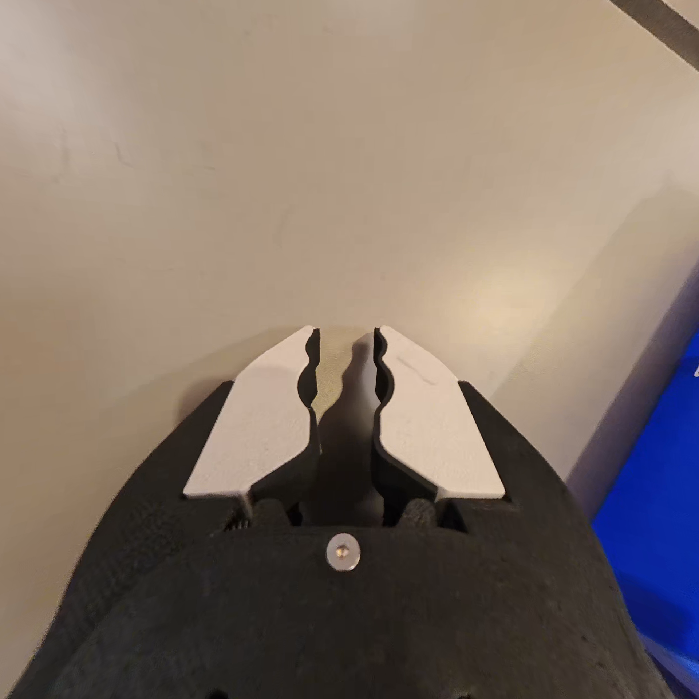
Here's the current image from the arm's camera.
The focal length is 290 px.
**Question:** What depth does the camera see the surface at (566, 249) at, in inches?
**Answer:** 7.3 inches

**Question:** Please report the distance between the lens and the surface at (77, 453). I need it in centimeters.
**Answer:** 12.3 centimeters

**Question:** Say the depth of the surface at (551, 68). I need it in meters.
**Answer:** 0.217 meters

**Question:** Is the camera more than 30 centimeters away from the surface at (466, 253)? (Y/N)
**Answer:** N

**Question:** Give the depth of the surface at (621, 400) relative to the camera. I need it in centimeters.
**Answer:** 16.9 centimeters

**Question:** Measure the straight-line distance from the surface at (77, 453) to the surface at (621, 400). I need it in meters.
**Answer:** 0.275 meters

